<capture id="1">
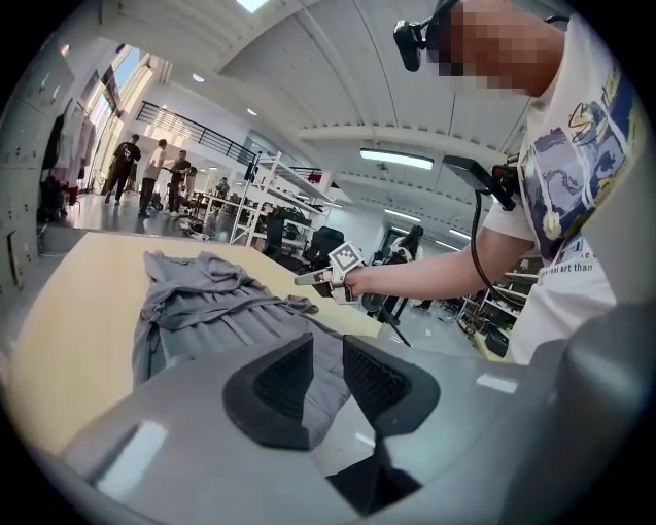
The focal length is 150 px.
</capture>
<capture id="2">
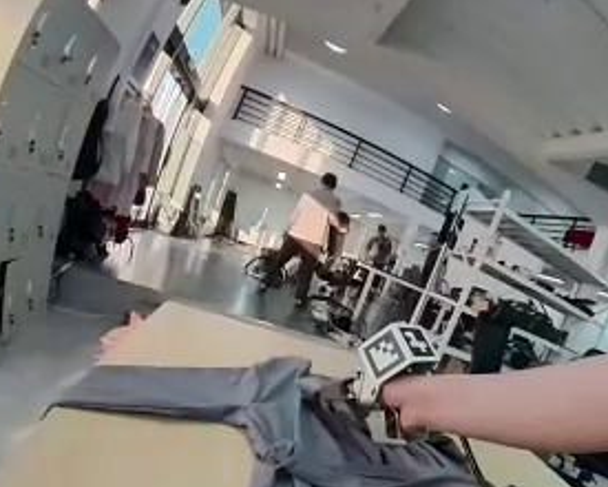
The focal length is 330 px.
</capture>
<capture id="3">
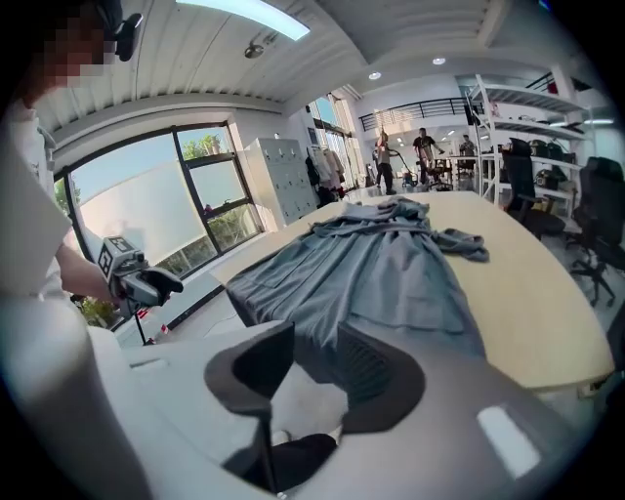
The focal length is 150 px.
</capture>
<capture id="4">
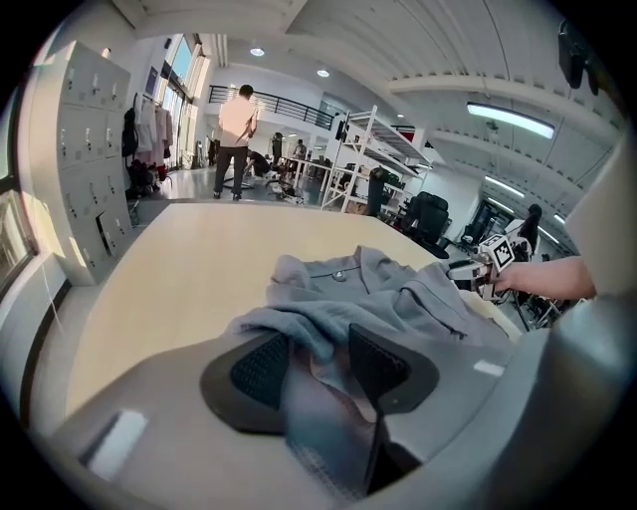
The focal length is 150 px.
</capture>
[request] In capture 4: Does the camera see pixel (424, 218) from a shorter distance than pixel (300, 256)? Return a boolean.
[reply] false
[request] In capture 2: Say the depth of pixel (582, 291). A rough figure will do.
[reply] 3.1 m
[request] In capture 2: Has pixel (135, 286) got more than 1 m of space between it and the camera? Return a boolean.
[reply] true
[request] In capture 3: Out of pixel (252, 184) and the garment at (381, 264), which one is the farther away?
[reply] pixel (252, 184)
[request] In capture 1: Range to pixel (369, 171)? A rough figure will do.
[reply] 3.5 m
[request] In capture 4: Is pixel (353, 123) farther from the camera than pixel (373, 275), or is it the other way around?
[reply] pixel (353, 123)
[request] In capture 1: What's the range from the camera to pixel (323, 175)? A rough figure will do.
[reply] 3.9 m
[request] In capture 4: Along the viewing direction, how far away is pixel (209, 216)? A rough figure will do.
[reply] 0.4 m
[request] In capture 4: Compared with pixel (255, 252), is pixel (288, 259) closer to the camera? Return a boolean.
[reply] true
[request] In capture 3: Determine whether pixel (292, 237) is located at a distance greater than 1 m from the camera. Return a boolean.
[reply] false
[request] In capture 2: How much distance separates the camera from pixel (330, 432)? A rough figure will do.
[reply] 0.5 m
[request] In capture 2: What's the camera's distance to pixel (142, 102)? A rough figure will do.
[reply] 3.1 m
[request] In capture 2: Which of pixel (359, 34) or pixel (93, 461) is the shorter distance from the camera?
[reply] pixel (93, 461)
